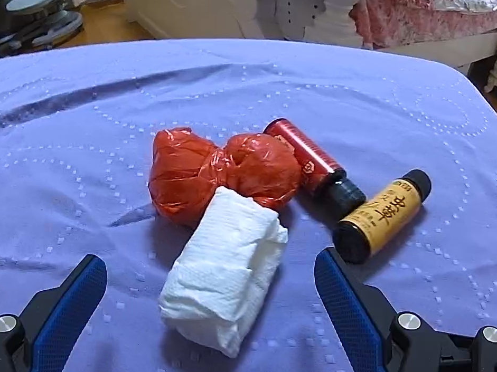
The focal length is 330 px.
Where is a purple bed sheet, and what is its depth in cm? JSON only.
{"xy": [12, 169], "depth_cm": 20.2}
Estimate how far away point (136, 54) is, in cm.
31.6
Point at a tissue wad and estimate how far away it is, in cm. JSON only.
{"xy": [218, 283], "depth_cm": 10.6}
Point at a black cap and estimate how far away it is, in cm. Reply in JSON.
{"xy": [344, 195], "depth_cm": 15.3}
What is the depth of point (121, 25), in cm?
209.4
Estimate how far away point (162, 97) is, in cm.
25.4
